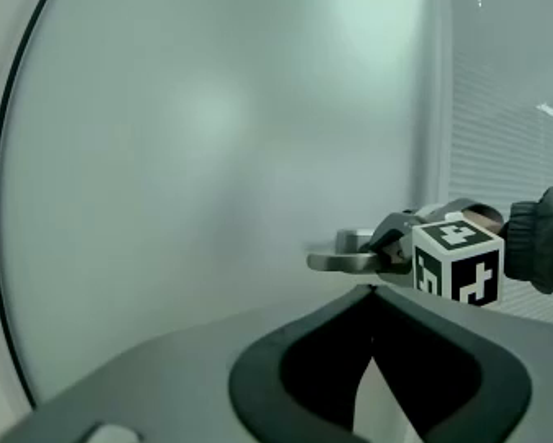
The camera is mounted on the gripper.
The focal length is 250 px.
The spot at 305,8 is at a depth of fourteen inches.
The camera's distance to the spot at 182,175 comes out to sixteen inches.
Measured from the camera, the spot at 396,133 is sixteen inches away.
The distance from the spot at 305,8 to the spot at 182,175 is fifteen inches.
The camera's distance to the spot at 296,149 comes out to sixteen inches.
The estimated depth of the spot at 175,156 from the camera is sixteen inches.
